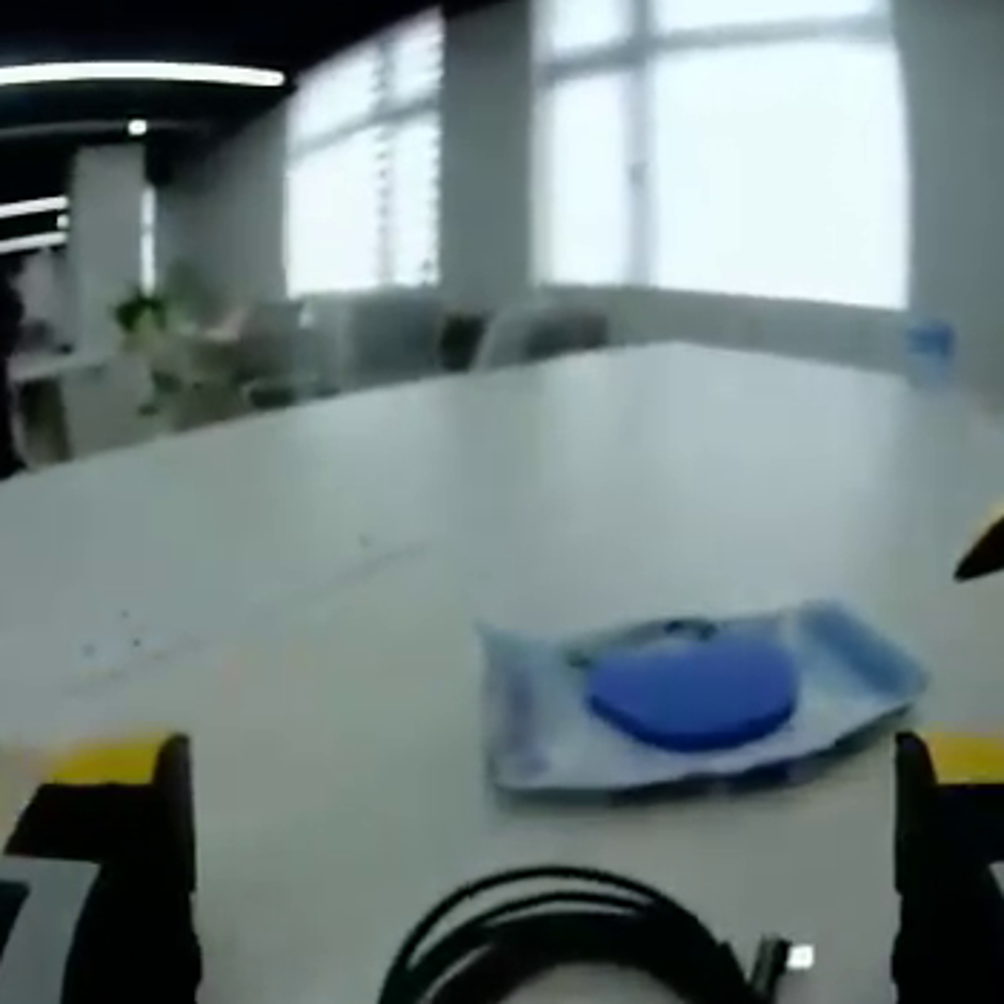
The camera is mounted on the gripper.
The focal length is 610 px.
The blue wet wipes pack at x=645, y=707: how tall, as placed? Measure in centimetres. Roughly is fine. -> 2 cm
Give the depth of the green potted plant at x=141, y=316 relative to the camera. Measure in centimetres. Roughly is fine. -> 255 cm
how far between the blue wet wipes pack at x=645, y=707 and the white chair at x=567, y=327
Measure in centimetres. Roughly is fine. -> 243 cm
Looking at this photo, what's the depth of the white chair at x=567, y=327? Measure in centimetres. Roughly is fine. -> 256 cm
